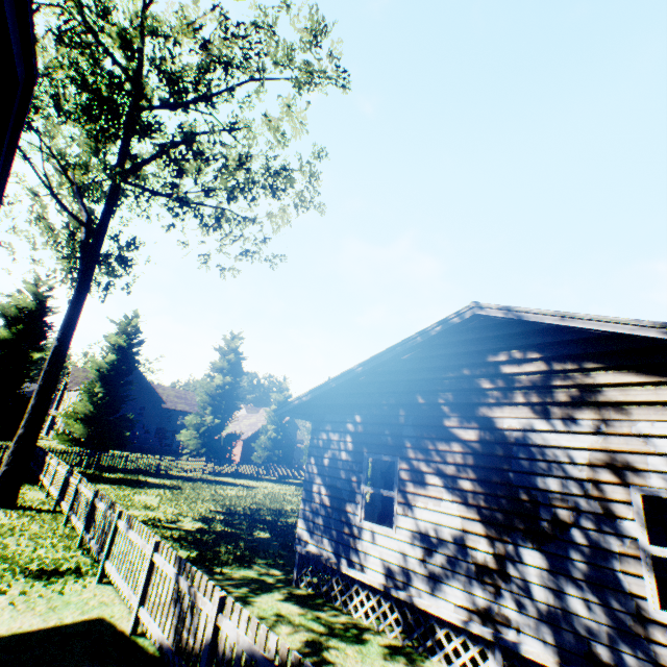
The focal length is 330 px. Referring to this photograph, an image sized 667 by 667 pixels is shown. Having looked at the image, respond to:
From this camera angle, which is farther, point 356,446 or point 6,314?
point 6,314

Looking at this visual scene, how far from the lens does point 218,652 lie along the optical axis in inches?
163

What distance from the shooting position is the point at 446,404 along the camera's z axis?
7246mm

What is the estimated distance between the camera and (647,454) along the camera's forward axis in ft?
16.0

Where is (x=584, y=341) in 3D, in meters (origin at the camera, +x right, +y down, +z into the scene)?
(4.41, 0.14, 5.87)

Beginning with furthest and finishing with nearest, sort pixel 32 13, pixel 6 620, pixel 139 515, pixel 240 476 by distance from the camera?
pixel 240 476
pixel 139 515
pixel 6 620
pixel 32 13

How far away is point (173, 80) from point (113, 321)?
844 inches

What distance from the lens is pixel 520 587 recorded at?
212 inches

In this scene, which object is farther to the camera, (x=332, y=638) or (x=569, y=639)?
(x=332, y=638)

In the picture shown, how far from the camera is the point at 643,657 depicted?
14.1ft

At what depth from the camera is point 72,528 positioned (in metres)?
10.4

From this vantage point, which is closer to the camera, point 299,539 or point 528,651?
point 528,651

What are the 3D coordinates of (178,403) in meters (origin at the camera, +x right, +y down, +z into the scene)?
(-29.24, 13.29, 63.00)

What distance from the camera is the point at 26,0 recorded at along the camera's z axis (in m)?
2.46

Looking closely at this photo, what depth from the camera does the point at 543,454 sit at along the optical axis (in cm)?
575

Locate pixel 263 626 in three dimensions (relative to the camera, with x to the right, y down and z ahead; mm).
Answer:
(-796, 3318, 3771)

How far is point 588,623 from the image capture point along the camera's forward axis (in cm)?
474

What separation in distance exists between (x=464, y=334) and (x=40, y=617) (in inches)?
375

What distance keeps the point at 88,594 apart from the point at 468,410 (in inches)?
338

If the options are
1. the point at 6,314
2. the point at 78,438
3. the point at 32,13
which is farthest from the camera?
the point at 78,438

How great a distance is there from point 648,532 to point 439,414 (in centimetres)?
1056

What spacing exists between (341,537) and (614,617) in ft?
16.8

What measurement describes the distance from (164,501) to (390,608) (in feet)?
42.1
